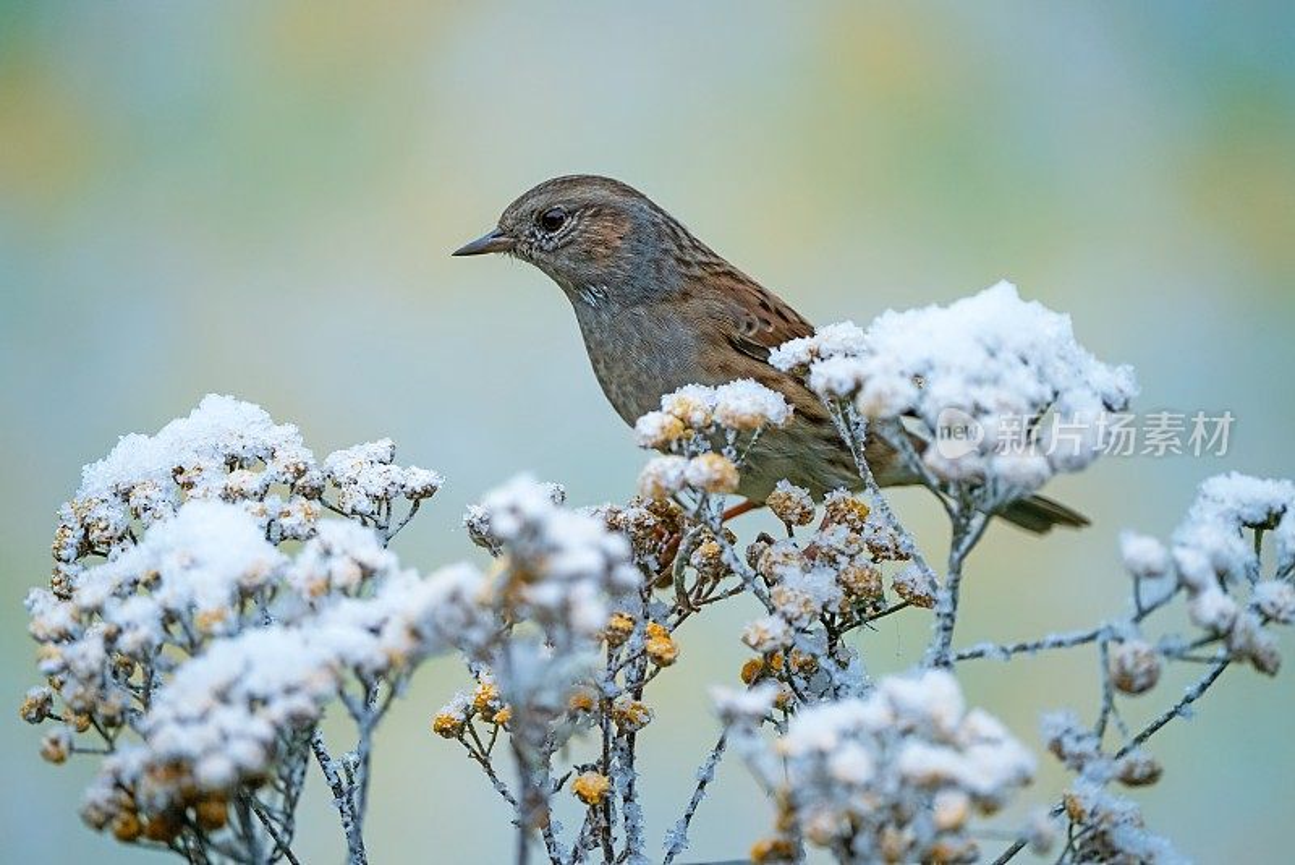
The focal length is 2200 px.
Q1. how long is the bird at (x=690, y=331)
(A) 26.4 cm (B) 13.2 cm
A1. (B) 13.2 cm

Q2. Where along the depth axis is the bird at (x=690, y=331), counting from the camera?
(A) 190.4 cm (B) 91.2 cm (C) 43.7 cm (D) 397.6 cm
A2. (C) 43.7 cm

